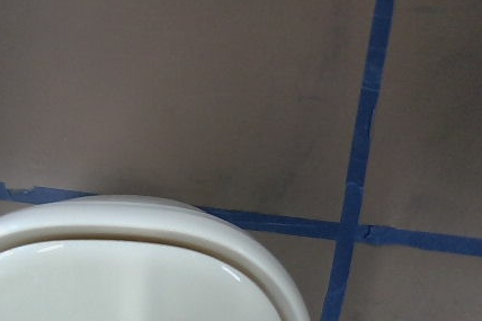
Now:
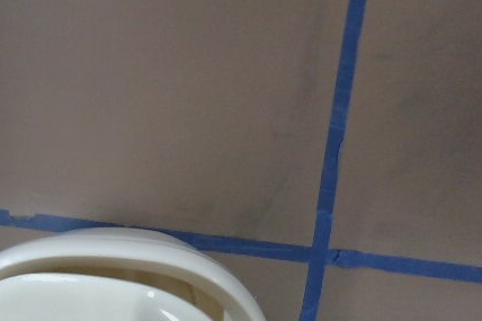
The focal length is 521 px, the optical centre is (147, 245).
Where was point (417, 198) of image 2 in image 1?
[457, 168]
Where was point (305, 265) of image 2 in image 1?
[332, 242]
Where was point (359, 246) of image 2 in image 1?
[392, 221]
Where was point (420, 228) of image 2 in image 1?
[460, 201]
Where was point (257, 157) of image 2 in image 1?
[280, 122]
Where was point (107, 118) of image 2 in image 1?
[113, 79]
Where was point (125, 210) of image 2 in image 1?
[133, 182]
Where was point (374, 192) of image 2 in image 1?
[410, 161]
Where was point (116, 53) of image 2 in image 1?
[123, 5]
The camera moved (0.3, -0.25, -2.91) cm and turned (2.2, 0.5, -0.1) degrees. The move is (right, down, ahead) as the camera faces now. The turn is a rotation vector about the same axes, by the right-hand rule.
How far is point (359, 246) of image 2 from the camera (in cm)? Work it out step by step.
In image 1: (392, 221)
Lens distortion: small
Corrected for the turn = (392, 221) rotated by (-2.2, -0.5, 0.1) degrees = (386, 241)
Disparity in x = 386 - 359 = 27 px
Pixels from centre = 386 - 147 = 239 px
Depth = (focal length * move right - pixels from centre * move ahead) / disparity = (521 * 0.3 - 239 * (-2.91)) / 27 = (156.3 - (-695.49)) / 27 = 851.79 / 27 = 31.5 cm
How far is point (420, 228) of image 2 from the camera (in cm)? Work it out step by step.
In image 1: (460, 201)
Lens distortion: small
Corrected for the turn = (460, 201) rotated by (-2.2, -0.5, 0.1) degrees = (453, 222)
Disparity in x = 453 - 420 = 33 px
Pixels from centre = 453 - 147 = 306 px
Depth = (focal length * move right - pixels from centre * move ahead) / disparity = (521 * 0.3 - 306 * (-2.91)) / 33 = (156.3 - (-890.46)) / 33 = 1046.76 / 33 = 31.7 cm
